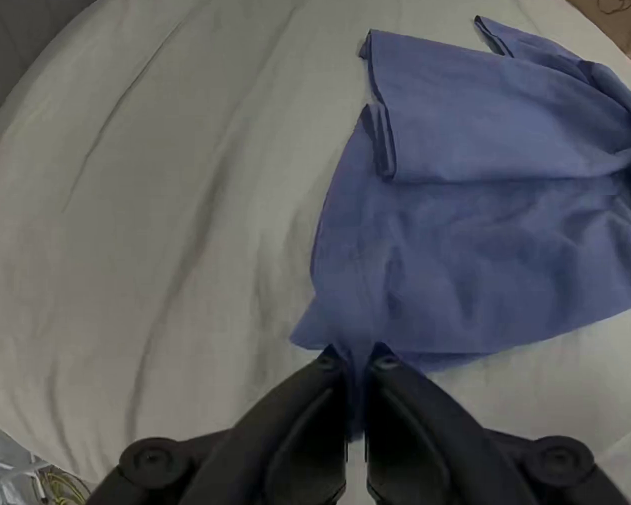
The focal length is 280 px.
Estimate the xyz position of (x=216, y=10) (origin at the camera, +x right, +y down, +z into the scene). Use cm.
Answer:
(-13.7, -29.5, 25.8)

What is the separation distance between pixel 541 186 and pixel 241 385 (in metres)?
0.224

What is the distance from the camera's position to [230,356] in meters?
0.134

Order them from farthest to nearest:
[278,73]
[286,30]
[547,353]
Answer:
[286,30]
[278,73]
[547,353]

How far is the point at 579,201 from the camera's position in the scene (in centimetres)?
14.4

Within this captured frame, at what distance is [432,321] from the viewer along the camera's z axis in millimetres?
133

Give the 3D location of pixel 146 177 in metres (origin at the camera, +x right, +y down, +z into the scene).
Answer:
(-0.118, -0.048, 0.172)

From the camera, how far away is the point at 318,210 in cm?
15.5

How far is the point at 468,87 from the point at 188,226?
223 millimetres

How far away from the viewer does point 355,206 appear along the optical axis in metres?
0.157

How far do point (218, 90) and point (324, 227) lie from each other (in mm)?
149

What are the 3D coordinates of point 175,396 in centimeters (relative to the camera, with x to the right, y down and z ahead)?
(-7.6, 7.6, 12.9)

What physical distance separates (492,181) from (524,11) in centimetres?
42.8

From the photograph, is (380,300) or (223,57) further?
(223,57)

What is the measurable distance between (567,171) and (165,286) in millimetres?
279

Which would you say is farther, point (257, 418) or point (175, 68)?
point (175, 68)

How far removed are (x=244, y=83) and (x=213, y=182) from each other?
0.095 m

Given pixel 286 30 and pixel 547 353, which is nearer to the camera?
pixel 547 353

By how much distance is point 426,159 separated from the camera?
0.501ft

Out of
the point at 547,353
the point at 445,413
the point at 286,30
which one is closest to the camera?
the point at 445,413

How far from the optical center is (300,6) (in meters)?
0.245

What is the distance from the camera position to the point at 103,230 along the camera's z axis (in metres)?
0.159

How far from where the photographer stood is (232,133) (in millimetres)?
178
